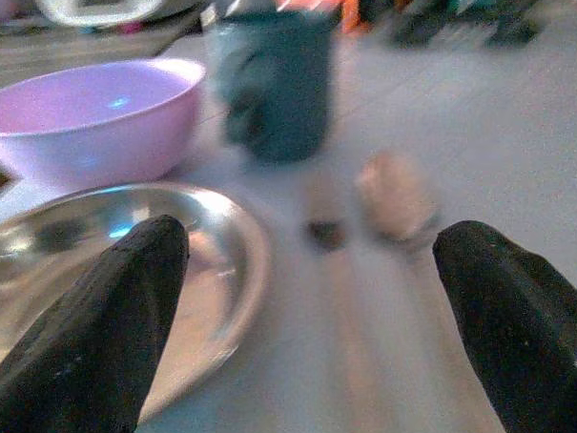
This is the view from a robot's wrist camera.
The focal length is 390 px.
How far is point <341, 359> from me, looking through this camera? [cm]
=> That's 15.1 centimetres.
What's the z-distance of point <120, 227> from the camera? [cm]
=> I'd estimate 20.9 centimetres.
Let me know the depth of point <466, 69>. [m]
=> It's 0.421 metres away.
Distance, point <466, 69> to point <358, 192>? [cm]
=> 27.7 centimetres or so.
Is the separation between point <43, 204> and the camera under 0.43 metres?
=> Yes.
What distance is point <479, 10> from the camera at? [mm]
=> Estimated at 494 millimetres.
